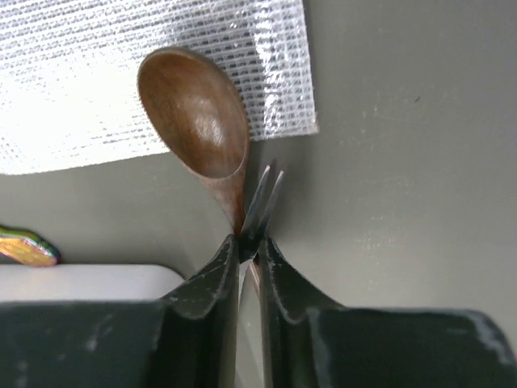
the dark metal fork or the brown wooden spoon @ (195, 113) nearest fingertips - The dark metal fork.
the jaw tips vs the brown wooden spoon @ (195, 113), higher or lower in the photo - Lower.
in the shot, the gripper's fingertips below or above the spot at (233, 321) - Above.
